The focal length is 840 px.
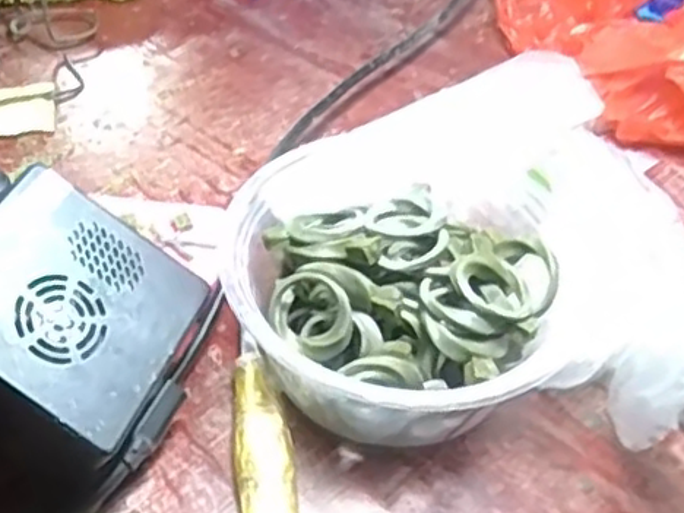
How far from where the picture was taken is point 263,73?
446 millimetres

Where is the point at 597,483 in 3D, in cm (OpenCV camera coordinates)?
(8.0, 7.4, 30.1)

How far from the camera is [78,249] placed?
0.264 m

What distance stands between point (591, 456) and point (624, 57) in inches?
7.54

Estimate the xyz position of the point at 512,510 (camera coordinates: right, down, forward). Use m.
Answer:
(0.052, 0.082, 0.291)

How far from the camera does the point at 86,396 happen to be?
0.804 feet

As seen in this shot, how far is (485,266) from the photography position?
292 mm

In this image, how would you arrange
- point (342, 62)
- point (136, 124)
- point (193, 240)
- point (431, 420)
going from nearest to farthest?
point (431, 420), point (193, 240), point (136, 124), point (342, 62)

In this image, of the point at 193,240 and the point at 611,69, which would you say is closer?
the point at 193,240

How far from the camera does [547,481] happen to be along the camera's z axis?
0.983 feet

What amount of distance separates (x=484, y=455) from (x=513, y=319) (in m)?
0.054

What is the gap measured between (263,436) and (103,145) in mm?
185

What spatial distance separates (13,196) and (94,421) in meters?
0.080

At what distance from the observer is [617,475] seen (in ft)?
0.996

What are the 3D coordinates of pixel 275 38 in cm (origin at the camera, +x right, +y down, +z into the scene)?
(-3.8, -12.1, 46.7)

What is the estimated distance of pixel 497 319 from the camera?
0.918 feet

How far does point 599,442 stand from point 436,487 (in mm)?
60

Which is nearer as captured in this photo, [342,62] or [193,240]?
[193,240]

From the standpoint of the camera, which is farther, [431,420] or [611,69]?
[611,69]

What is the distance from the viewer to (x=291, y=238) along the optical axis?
295 mm

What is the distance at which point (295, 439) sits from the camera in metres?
0.299

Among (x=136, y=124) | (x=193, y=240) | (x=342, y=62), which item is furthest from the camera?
(x=342, y=62)

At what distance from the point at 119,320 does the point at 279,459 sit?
71 millimetres
